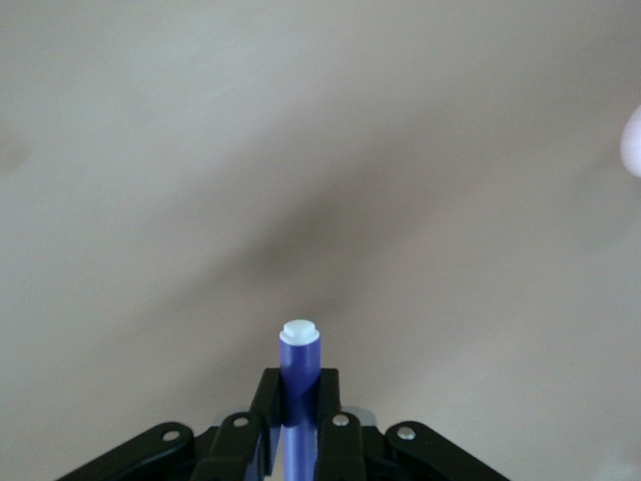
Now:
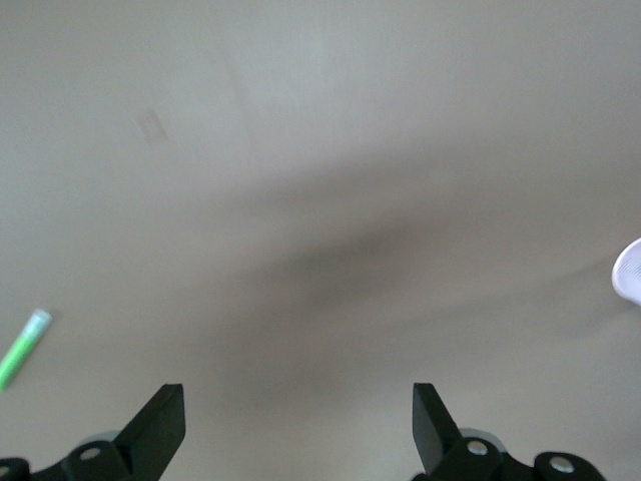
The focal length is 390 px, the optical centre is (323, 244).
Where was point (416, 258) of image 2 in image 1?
[410, 213]
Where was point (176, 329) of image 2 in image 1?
[145, 394]
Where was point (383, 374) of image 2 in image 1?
[412, 363]
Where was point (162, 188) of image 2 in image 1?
[57, 226]
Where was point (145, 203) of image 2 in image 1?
[42, 252]
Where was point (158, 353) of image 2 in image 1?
[133, 429]
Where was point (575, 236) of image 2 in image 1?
[591, 128]
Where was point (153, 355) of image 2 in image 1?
[128, 434]
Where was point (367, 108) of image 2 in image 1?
[290, 37]
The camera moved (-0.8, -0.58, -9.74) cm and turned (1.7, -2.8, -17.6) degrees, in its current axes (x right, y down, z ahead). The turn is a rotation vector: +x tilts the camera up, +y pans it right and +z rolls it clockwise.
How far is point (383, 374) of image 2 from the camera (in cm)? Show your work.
Match in image 1: (412, 363)
Lens distortion: small
Corrected for the turn = (412, 363) rotated by (-1.7, 2.8, 17.6) degrees = (390, 402)
Disparity in y = 402 - 374 = 28 px
Pixels from centre = 402 - 244 = 158 px
Depth = (focal length × move down - pixels from centre × move ahead) / disparity = (390 × (-0.58) - 158 × (-9.74)) / 28 = (-226.2 - (-1538.92)) / 28 = 1312.72 / 28 = 46.9 cm
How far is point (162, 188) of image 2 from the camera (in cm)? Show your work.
Match in image 1: (57, 226)
Lens distortion: small
Corrected for the turn = (57, 226) rotated by (-1.7, 2.8, 17.6) degrees = (100, 164)
Disparity in x = 100 - 162 = -62 px
Pixels from centre = 100 - 323 = -223 px
Depth = (focal length × move right - pixels from centre × move ahead) / disparity = (390 × (-0.8) - (-223) × (-9.74)) / (-62) = (-312 - 2172.02) / (-62) = -2484.02 / (-62) = 40.1 cm
